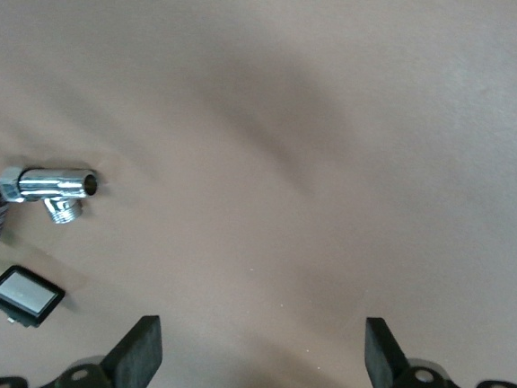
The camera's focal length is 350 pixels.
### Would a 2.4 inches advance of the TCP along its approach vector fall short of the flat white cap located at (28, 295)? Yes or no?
Yes.

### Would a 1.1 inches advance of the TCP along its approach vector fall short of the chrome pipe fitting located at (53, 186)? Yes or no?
Yes.

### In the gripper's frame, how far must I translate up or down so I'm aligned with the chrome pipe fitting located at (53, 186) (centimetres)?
Move 6.9 centimetres up.

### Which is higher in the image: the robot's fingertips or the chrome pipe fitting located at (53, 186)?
The chrome pipe fitting located at (53, 186) is higher in the image.

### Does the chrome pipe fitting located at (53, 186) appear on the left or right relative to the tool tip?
From what I can see, left.

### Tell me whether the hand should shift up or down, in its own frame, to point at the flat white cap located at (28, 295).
Move the gripper down.

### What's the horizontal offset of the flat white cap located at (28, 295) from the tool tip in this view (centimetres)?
21.0 centimetres left or so.

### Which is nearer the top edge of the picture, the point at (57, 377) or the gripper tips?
The gripper tips are nearer the top of the picture than the point at (57, 377).

